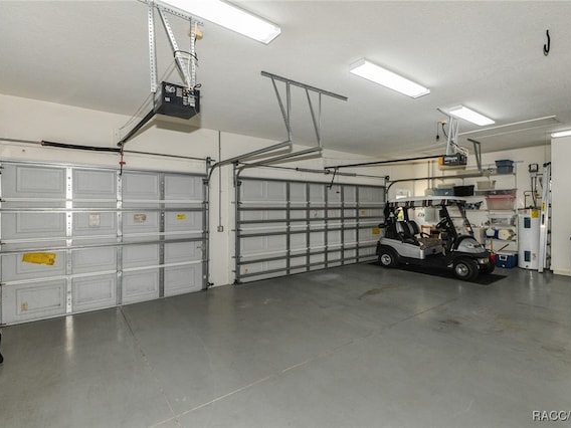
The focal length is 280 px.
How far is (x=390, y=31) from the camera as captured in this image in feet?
8.18

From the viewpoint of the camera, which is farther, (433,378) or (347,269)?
(347,269)

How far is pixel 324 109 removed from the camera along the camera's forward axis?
180 inches

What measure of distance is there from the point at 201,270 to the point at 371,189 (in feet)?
18.4

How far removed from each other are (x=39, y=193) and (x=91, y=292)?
165cm

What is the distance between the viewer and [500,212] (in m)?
7.90

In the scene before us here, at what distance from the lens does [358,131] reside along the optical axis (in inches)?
231

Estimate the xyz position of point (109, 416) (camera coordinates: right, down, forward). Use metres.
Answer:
(-1.33, 1.53, 2.15)

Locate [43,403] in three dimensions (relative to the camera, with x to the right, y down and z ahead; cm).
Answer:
(-195, 153, 230)

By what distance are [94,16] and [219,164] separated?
10.7 feet

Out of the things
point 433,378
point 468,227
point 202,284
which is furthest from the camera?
point 468,227

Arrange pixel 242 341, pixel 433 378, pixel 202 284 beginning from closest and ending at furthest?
1. pixel 433 378
2. pixel 242 341
3. pixel 202 284

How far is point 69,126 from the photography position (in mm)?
4277

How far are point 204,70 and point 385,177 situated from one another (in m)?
7.14

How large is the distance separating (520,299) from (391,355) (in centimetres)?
321

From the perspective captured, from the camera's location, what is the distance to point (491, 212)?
806cm

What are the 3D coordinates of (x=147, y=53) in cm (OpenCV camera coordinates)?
(-141, -164, 291)

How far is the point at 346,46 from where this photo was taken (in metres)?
2.74

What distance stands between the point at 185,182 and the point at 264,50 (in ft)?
10.5

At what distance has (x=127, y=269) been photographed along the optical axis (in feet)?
15.5

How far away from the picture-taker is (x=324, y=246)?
24.4 ft

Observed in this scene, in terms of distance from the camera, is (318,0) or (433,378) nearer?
(318,0)

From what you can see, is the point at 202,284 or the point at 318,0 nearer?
the point at 318,0
